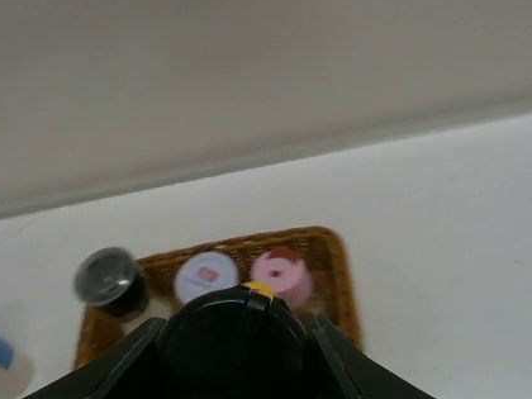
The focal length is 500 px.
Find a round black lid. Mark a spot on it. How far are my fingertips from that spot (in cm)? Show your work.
Where the fingertips would meet: pixel (236, 327), depth ≈ 14.9 cm
Round black lid: pixel (234, 370), depth ≈ 11.5 cm
Ahead = object depth - fingertip depth = 11.5 - 14.9 = -3.4 cm
Right of the fingertips ≈ 0.1 cm
Down from the fingertips ≈ 0.6 cm
Total distance = sqrt(ahead^2 + right^2 + down^2) = sqrt((-3.4)^2 + 0.1^2 + 0.6^2) = 3.5 cm
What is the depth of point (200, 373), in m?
0.115
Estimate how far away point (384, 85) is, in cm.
63.5
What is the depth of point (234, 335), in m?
0.117
